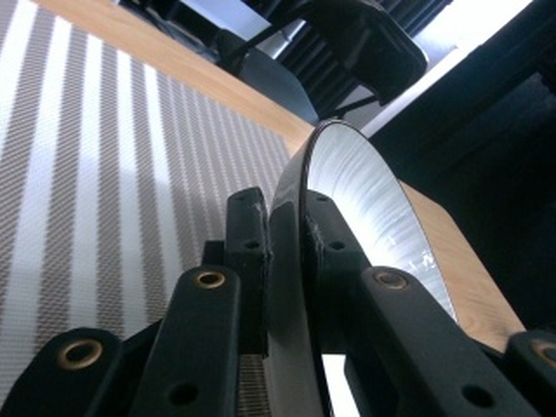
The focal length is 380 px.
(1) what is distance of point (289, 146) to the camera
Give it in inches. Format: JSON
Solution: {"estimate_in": 15.8}
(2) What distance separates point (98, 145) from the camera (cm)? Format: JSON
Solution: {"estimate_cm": 20.6}
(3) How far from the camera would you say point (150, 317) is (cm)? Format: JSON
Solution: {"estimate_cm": 16.5}
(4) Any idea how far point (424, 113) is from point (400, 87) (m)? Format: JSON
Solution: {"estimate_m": 0.519}
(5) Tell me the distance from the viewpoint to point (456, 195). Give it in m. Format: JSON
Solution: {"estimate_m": 1.590}
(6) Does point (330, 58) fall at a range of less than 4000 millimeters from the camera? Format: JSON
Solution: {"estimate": true}
